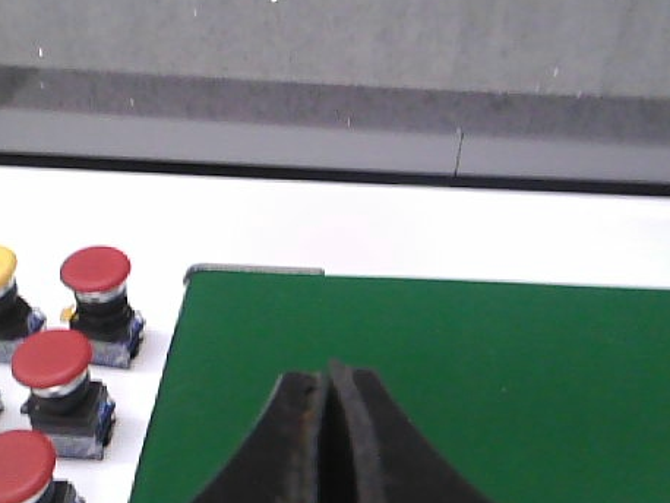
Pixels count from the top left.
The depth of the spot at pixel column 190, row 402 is 345 mm.
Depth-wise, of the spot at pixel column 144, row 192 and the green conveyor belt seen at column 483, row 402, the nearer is the green conveyor belt seen at column 483, row 402.
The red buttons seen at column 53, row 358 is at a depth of 353 mm.
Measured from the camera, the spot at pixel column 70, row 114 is 565 mm away.
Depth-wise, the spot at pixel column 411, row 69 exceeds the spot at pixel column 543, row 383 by 173 mm.
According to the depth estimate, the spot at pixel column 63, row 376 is 347 mm from the camera.
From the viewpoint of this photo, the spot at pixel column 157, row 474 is 317 mm away.
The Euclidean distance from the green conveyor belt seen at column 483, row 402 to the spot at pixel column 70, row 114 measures 395 mm.
